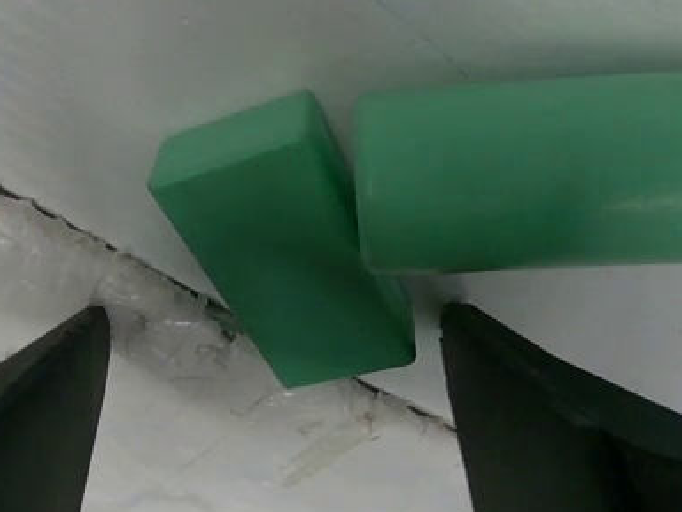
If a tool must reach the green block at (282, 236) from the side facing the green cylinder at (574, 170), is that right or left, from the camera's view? right
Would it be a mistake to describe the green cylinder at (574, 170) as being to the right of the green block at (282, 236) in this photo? no
